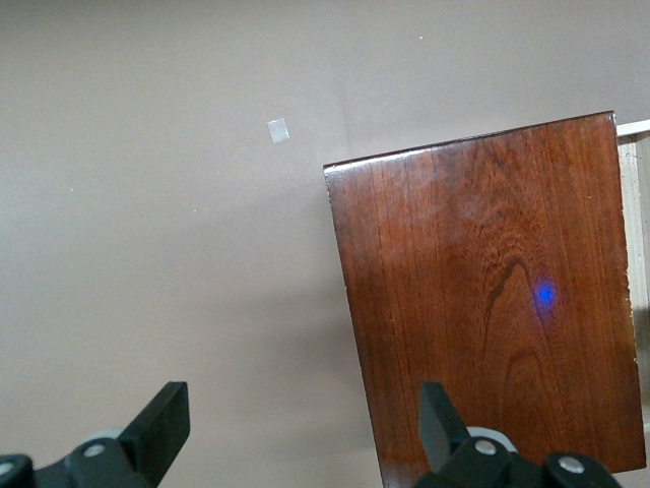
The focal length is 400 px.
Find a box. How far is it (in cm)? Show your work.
Location: (486, 305)
Opposite edges: (355, 340), (628, 289)
Span in pixels = √((628 - 355)² + (340 - 289)²) = 278 px
Real span ≈ 25.3 cm
Depth = focal length × real span / span in pixels = 400 × 25.3 / 278 = 36.4 cm
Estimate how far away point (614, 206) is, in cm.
34.6
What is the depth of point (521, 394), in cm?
37.3
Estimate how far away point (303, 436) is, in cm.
60.9
